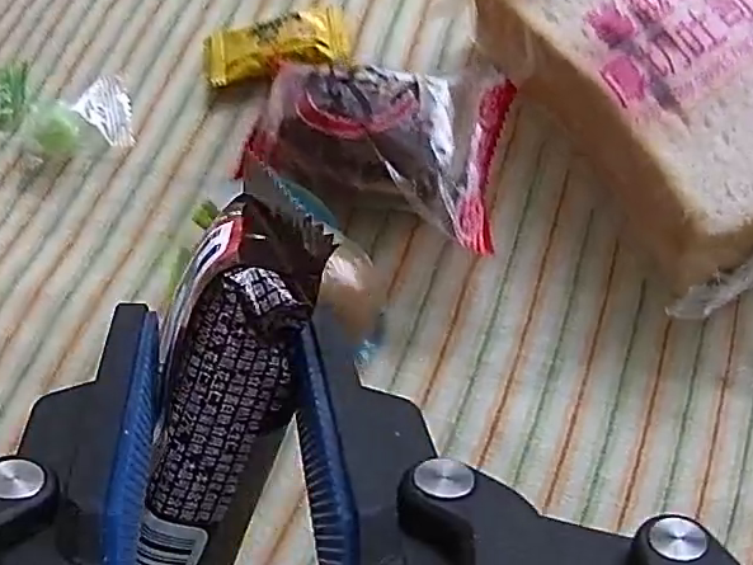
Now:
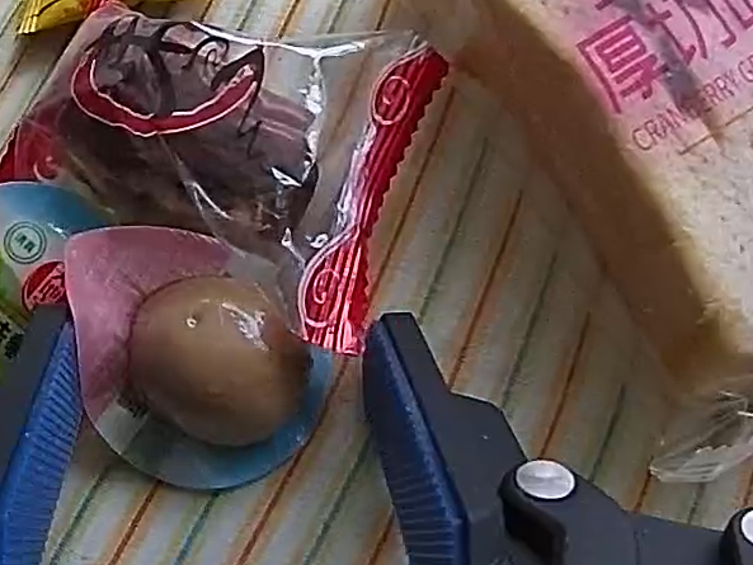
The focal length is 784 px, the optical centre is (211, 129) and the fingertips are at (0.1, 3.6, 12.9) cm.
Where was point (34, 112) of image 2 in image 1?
[263, 130]
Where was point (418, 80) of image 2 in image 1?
[500, 99]
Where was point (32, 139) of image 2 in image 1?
[267, 146]
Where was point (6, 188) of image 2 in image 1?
[244, 182]
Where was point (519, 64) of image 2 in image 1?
[562, 86]
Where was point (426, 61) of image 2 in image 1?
[504, 87]
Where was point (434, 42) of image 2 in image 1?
[509, 76]
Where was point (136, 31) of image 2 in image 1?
[334, 73]
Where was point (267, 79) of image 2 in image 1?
[421, 98]
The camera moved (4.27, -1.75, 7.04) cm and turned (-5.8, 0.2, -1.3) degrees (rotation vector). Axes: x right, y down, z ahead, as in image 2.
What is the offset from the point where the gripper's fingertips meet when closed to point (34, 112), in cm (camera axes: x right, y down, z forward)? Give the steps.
Same point in image 1: (263, 130)
Lens distortion: small
With the camera's turn undone = (263, 130) rotated by (5.8, -0.2, 1.3) degrees = (261, 52)
Disparity in x = 261 - 34 = 227 px
Pixels from centre = 261 - 211 = 50 px
Depth = (focal length * move right - pixels from centre * move ahead) / disparity = (784 * 4.27 - 50 * 7.04) / 227 = (3347.68 - 352) / 227 = 2995.68 / 227 = 13.2 cm
Right of the camera = (x - centre x) * depth / focal length = (34 - 211) * 13.2 / 784 = -3.0 cm
Down from the camera = (y - centre y) * depth / focal length = (112 - 129) * 13.2 / 784 = -0.3 cm
Offset = (right, down, depth) - fingertips = (-3.0, -0.3, 13.2) - (0.1, 3.6, 12.9) = (-3.1, -3.9, 0.3) cm
Between the fingers? no
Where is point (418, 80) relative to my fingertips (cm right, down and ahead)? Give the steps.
Same point in image 1: (500, 99)
Lens distortion: too large to triangulate
Depth by eye ~ 12.5 cm
Right of the camera = (x - centre x) * depth / focal length = (418 - 211) * 12.5 / 784 = 3.3 cm
Down from the camera = (y - centre y) * depth / focal length = (80 - 129) * 12.5 / 784 = -0.8 cm
Offset = (right, down, depth) - fingertips = (3.3, -0.8, 12.5) - (0.1, 3.6, 12.9) = (3.2, -4.4, -0.4) cm
Between the fingers? no
